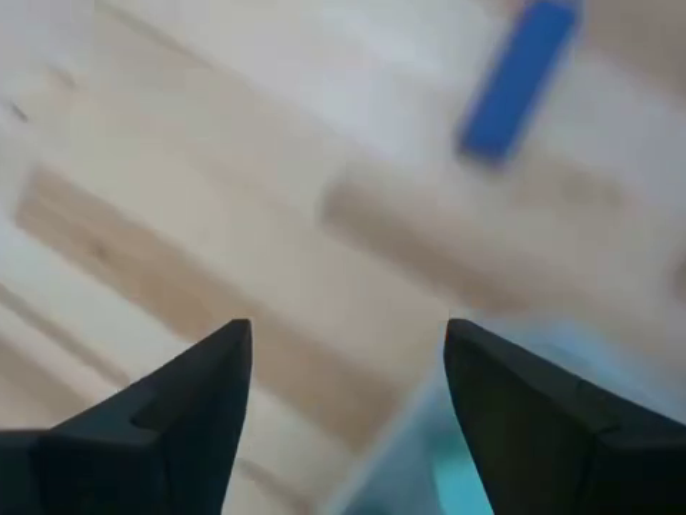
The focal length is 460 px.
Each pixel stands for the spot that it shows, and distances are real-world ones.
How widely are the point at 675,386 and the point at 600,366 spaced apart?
34 mm

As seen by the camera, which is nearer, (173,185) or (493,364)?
(493,364)

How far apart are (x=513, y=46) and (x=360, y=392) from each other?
0.584ft

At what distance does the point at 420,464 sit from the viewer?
0.24m

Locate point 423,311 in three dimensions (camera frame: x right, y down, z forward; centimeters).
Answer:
(3.9, 2.7, 23.5)

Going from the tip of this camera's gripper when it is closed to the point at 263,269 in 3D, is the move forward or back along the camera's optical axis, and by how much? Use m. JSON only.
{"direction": "forward", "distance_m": 0.130}

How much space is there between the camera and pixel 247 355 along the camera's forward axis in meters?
0.10

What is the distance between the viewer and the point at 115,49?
240 mm

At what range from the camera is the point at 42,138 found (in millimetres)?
244

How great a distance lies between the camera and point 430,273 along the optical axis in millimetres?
235

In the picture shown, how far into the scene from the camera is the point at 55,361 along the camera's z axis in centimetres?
24.7

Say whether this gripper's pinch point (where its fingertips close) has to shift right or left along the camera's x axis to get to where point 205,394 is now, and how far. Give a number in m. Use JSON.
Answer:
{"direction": "left", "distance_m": 0.023}

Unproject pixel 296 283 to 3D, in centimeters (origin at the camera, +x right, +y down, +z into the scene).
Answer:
(-2.4, 1.4, 23.9)

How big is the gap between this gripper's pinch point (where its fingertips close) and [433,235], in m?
0.14

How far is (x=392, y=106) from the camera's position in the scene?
0.23 meters

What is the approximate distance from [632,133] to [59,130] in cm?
29.1

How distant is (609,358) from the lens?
23.1 cm

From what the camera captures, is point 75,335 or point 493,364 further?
point 75,335

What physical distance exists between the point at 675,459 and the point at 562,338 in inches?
7.69

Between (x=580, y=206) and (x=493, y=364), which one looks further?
(x=580, y=206)

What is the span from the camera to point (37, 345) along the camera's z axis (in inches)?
9.75

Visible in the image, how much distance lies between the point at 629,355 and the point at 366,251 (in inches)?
5.25

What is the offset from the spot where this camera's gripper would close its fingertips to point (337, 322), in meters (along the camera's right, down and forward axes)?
(-0.005, 0.014, 0.128)

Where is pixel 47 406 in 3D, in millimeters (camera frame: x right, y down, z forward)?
(-167, 84, 249)

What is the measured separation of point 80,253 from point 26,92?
0.10 metres
